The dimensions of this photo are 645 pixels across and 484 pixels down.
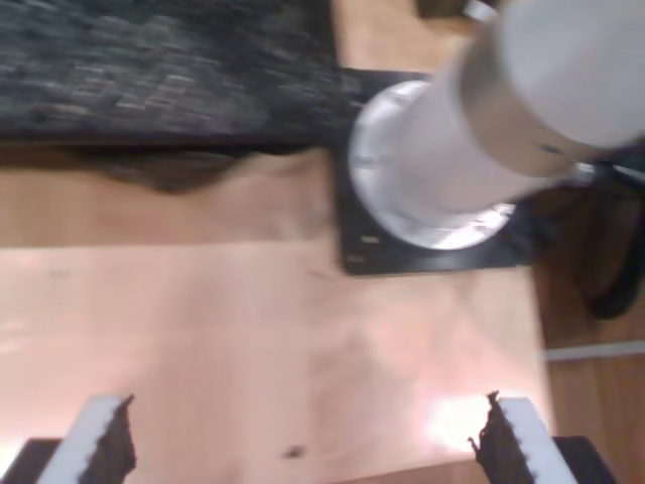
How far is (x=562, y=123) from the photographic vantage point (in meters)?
0.258

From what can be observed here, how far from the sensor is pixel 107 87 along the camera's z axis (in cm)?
29.2

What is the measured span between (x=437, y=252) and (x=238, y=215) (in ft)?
0.445

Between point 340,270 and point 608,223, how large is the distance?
101.9cm

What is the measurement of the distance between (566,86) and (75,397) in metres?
0.287

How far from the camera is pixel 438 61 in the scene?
46.2 cm

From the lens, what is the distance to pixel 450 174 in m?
0.333

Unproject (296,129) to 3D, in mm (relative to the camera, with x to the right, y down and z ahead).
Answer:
(-14, -59, 311)

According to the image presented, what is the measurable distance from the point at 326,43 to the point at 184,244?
14.3 cm

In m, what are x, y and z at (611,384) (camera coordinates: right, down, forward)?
(0.556, 0.266, 1.200)

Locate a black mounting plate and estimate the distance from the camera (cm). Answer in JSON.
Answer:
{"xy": [353, 241], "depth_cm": 40.0}

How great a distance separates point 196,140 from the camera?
30.3 centimetres

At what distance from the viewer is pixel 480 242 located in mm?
425

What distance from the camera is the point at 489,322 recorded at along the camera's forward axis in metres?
0.425

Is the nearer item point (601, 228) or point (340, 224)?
point (340, 224)

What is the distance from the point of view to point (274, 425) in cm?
36.4

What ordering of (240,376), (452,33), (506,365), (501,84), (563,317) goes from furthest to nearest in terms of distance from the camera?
(563,317) → (452,33) → (506,365) → (240,376) → (501,84)

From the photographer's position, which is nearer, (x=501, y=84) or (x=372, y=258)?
(x=501, y=84)
